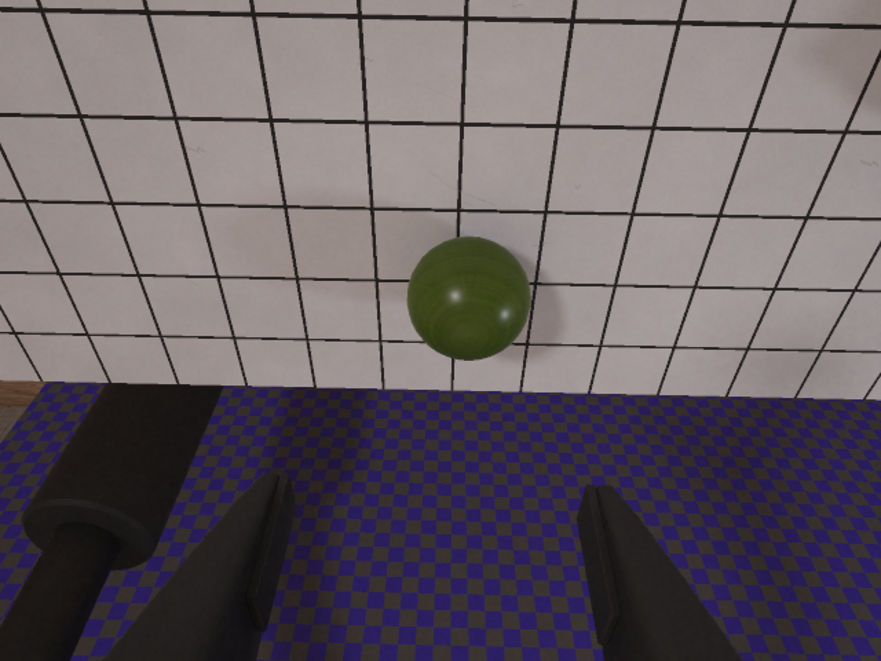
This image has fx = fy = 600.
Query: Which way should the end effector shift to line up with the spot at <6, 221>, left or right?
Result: Left.
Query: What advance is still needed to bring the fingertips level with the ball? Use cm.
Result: ~11.8cm.
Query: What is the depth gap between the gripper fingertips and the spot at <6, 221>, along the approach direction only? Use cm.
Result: ~16.7cm.
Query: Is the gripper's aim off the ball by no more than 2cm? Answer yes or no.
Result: No.
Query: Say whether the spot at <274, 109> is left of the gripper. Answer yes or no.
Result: Yes.
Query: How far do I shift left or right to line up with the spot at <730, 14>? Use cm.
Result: Right: 10.5cm.
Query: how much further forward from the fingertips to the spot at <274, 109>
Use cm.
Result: ~16.8cm.
